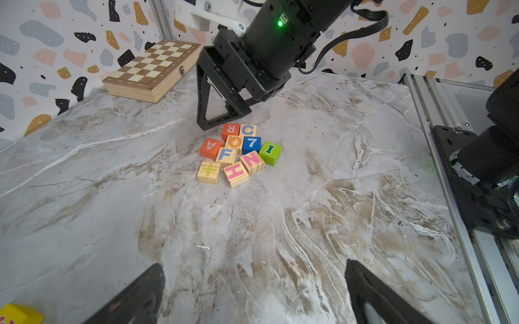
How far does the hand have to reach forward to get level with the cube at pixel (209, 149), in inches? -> 8.7
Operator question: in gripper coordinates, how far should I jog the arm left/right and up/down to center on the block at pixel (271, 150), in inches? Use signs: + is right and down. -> 1.0, 0.8
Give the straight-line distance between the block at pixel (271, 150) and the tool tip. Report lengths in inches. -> 8.5
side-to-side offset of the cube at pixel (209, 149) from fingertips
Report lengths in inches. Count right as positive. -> -3.0
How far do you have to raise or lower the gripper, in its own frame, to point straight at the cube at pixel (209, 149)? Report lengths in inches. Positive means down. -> 0.9
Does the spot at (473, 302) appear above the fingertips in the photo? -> no
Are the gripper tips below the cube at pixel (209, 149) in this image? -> yes
